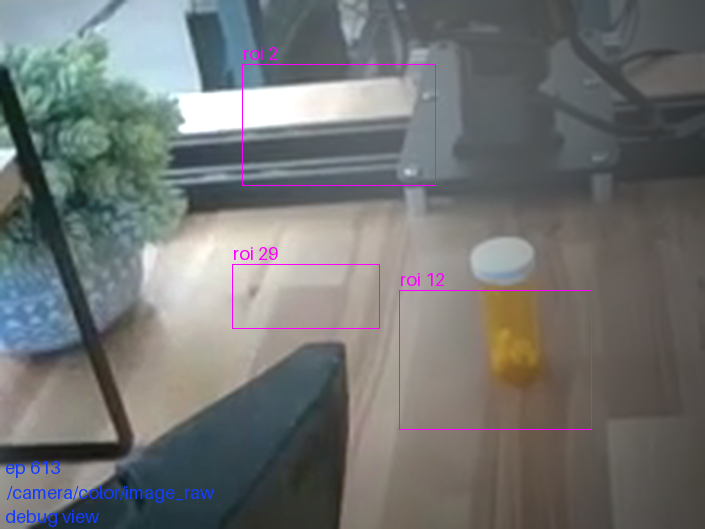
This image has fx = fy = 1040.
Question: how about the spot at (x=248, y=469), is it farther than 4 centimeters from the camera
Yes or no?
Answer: yes

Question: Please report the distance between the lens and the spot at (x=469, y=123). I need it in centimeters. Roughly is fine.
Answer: Somewhere near 60 centimeters.

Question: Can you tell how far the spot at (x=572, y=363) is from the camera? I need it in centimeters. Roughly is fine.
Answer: Roughly 46 centimeters.

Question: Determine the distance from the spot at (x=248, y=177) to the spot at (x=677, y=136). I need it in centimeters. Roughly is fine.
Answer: Straight line: 26 centimeters.

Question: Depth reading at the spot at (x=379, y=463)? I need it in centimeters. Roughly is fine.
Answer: The spot at (x=379, y=463) sits about 43 centimeters away.

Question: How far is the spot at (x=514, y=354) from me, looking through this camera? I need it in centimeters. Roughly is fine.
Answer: Close to 45 centimeters.

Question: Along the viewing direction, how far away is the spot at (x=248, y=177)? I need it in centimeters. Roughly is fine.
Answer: 64 centimeters.

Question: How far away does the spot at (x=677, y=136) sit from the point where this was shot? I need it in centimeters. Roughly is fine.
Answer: About 57 centimeters from the camera.

